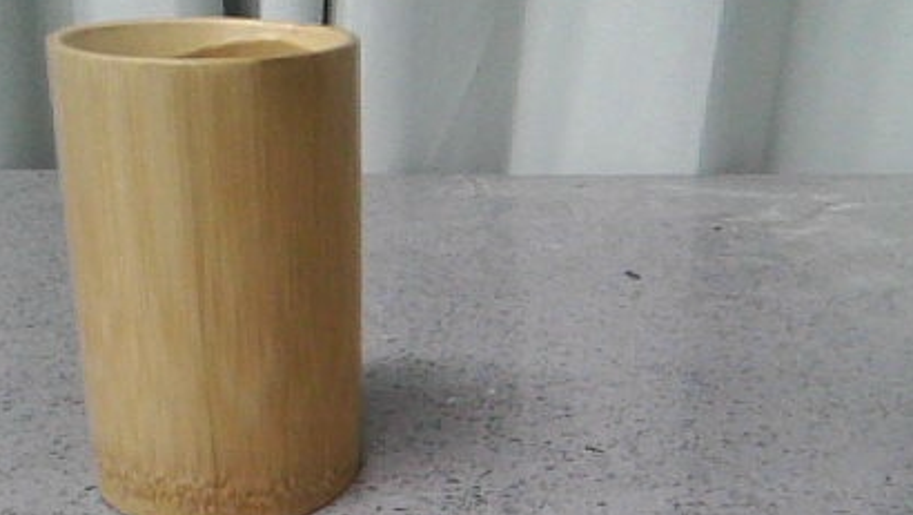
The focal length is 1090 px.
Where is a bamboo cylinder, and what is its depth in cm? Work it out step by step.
Pixel: (205, 270)
Edges: (71, 280), (358, 270)
Apparent size = sqrt((358 - 71)**2 + (280 - 270)**2) = 287 px
Actual size ~ 7.5 cm
Distance = focal length * actual size / apparent size = 1090 * 7.5 / 287 = 28.5 cm
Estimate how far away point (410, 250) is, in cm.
54.1
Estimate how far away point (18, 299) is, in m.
0.468
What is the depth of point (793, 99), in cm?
71.5
